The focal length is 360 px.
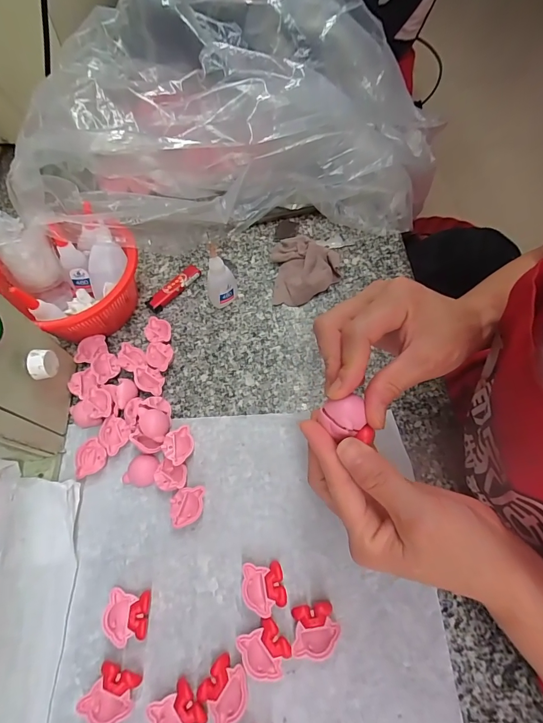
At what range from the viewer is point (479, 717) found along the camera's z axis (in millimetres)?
254

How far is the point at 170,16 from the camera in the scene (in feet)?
1.367

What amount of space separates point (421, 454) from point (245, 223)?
1.074ft

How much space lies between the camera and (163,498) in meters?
0.328

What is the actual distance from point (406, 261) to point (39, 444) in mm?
440

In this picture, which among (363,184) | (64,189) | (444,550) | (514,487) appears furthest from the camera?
(363,184)

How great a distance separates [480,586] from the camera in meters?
0.185

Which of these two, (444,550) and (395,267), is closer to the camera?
(444,550)

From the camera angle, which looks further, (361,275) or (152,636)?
(361,275)

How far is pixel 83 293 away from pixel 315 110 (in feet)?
1.061

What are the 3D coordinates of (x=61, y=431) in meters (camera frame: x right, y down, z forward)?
(-0.206, 0.069, 0.351)

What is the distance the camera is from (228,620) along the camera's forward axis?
0.286 m

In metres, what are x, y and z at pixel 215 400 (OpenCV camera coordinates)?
(-0.058, 0.041, 0.371)

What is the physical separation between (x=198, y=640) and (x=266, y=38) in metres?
0.746

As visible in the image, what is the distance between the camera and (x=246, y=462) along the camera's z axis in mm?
341

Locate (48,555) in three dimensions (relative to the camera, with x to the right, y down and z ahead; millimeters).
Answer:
(-187, 162, 300)

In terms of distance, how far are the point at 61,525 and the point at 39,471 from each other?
5.7cm

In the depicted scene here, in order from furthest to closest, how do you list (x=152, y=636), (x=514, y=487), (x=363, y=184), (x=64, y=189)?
1. (x=363, y=184)
2. (x=64, y=189)
3. (x=152, y=636)
4. (x=514, y=487)

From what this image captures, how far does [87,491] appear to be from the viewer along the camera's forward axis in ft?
1.094

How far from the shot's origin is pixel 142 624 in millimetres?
276

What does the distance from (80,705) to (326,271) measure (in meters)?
0.442

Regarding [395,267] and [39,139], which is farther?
[395,267]

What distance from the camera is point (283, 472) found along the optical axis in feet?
1.099
